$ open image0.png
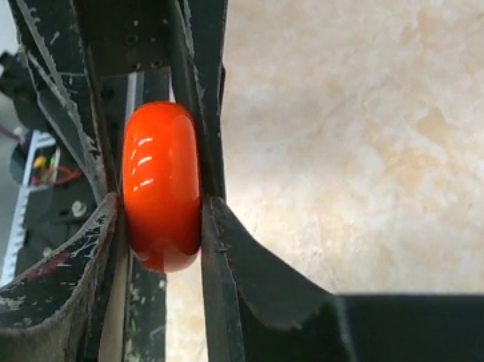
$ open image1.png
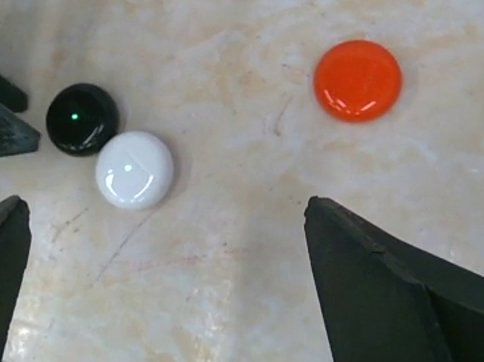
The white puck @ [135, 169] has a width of 0.049 m.
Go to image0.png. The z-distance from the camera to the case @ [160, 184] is 0.130 m.
